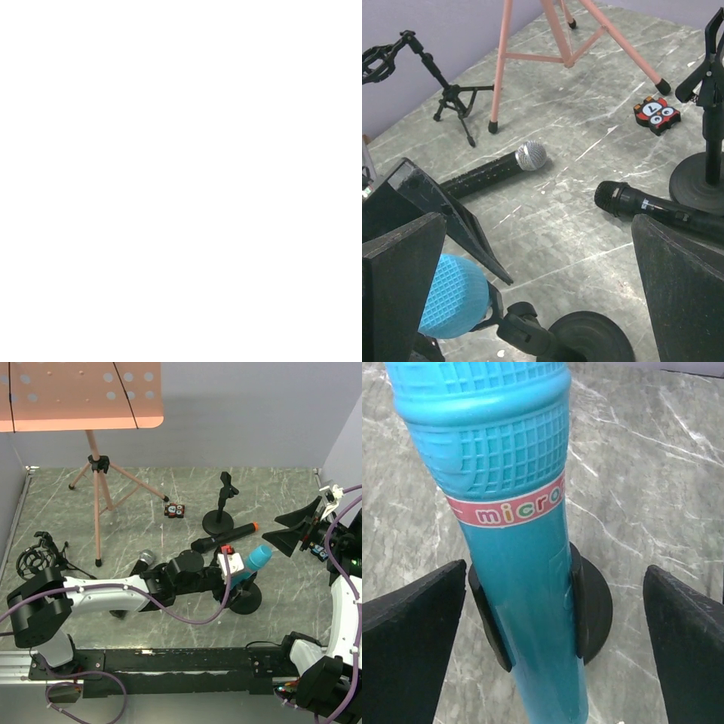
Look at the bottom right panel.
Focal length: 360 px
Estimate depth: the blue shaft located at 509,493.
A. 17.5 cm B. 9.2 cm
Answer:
B
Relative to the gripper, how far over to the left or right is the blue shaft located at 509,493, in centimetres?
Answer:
0.9 cm to the left
